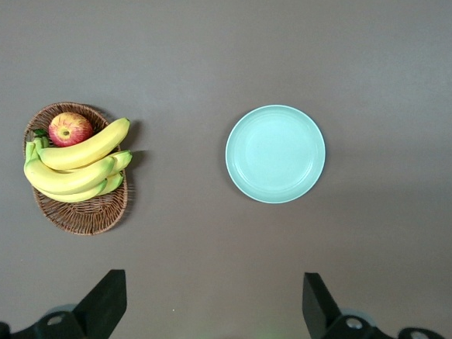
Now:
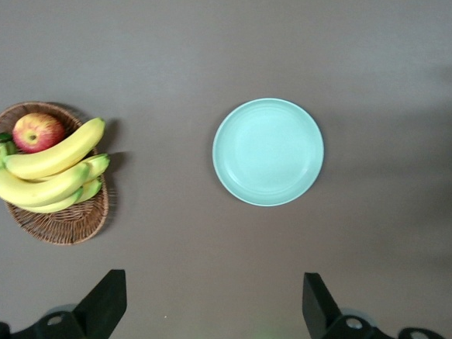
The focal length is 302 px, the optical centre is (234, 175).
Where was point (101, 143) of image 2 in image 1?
[124, 141]
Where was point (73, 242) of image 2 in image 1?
[92, 232]
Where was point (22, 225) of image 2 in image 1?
[47, 215]
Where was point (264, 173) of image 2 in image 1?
[271, 173]
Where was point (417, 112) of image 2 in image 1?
[410, 121]
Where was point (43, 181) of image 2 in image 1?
[71, 172]
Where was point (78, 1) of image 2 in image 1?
[113, 17]
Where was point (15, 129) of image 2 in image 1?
[51, 125]
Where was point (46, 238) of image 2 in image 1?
[68, 228]
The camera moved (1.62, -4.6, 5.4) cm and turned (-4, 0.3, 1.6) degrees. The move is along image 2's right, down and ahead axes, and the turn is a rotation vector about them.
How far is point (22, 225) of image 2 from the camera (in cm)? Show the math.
In image 1: (47, 215)
Lens distortion: small
Corrected for the turn = (47, 215) rotated by (4, -0.3, -1.6) degrees = (47, 199)
Parallax in y = 199 - 225 = -26 px
Pixels from centre = 199 - 175 = 24 px
Depth = (focal length × move down - pixels from centre × move ahead) / parallax = (302 × (-4.6) - 24 × 5.4) / (-26) = (-1389.2 - 129.6) / (-26) = -1518.8 / (-26) = 58.4 cm
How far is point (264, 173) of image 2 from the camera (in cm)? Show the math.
In image 1: (271, 173)
Lens distortion: small
Corrected for the turn = (271, 173) rotated by (4, -0.3, -1.6) degrees = (269, 151)
Parallax in y = 151 - 173 = -22 px
Pixels from centre = 151 - 175 = -24 px
Depth = (focal length × move down - pixels from centre × move ahead) / parallax = (302 × (-4.6) - (-24) × 5.4) / (-22) = (-1389.2 - (-129.6)) / (-22) = -1259.6 / (-22) = 57.3 cm
